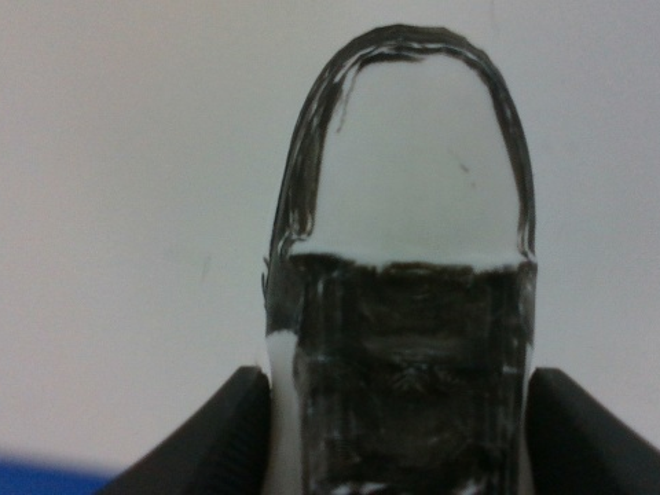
Operator: Is the spot at (36, 101) at less than 10 cm from the camera? Answer yes or no.
Robot: no
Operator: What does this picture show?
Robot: A close-up of a black and white shape with an arched outline above a dark, streaky block, against a pale background, with two blurry dark gripper fingers on either side at the bottom.
Operator: distance camera the spot seen at (4, 468)
I need it in cm.
Robot: The distance between the camera and the spot seen at (4, 468) comes out to 21.1 cm.
Operator: From this vantage point, how far off is the spot at (85, 149) in cm?
Robot: Measured from the camera, the spot at (85, 149) is 21.7 cm away.
Operator: Which is at a greater distance from the camera, the spot at (363, 245) or the spot at (528, 194)?
Robot: Between the spot at (363, 245) and the spot at (528, 194), the object deeper in the scene is the spot at (528, 194).
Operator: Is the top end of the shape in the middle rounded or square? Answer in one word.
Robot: Rounded
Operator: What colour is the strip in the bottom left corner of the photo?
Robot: Bright blue
